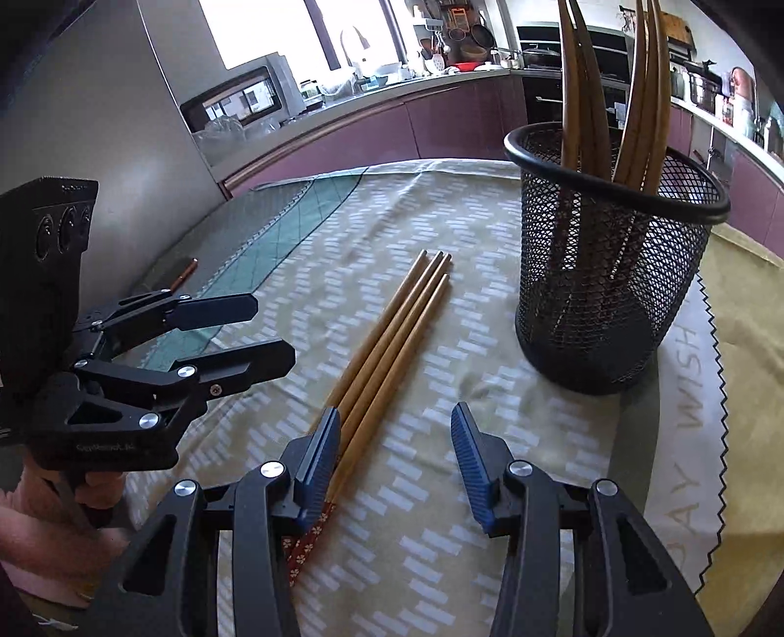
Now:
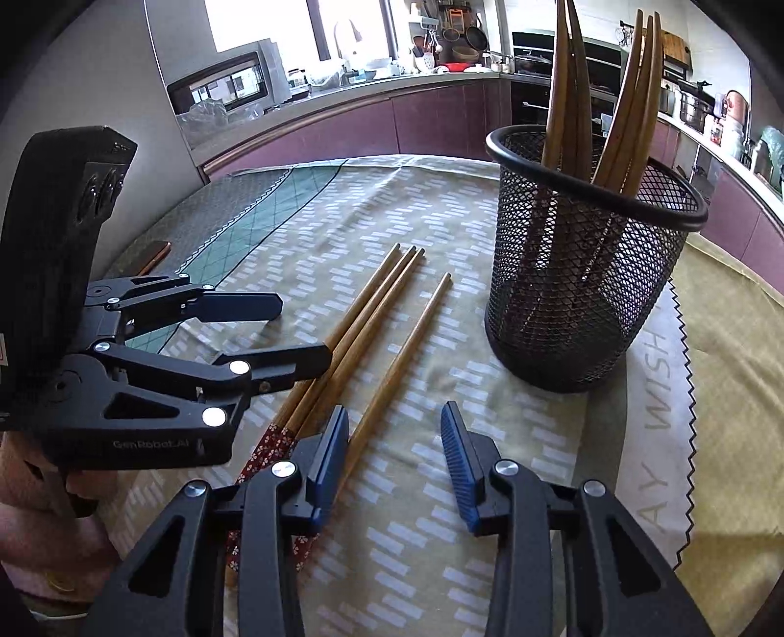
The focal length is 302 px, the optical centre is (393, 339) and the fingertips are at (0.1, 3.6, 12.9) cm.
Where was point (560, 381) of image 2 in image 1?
[593, 383]
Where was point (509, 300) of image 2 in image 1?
[538, 303]
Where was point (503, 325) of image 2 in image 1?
[534, 329]
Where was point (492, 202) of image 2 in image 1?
[516, 202]
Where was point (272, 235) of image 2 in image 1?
[298, 248]
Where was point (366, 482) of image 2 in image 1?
[398, 490]
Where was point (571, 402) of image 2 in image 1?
[605, 403]
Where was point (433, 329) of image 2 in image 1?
[463, 335]
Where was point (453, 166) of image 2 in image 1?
[473, 168]
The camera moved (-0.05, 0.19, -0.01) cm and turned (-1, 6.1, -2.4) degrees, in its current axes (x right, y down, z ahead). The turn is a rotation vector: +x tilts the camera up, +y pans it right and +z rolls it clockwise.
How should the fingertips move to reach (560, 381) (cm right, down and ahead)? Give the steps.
In image 1: (593, 383)
Lens distortion: too large to triangulate
Depth: about 12.1 cm
Right of the camera: about 7.6 cm
Down from the camera: about 1.9 cm
Offset = (right, down, depth) - fingertips = (7.6, 1.9, 12.1) - (0.1, 3.6, 12.9) = (7.5, -1.7, -0.8) cm
Would the fingertips close on that exact spot? no
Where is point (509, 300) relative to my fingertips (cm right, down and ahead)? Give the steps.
In image 1: (538, 303)
Lens distortion: small
Corrected for the turn = (538, 303) rotated by (1, -6.1, 2.4) degrees = (502, 305)
Disparity in x = 502 - 509 = -7 px, too small to triangulate
Depth: about 11.8 cm
Right of the camera: about 4.8 cm
Down from the camera: about -1.6 cm
Offset = (right, down, depth) - fingertips = (4.8, -1.6, 11.8) - (0.1, 3.6, 12.9) = (4.7, -5.2, -1.1) cm
Would the fingertips close on that exact spot? no
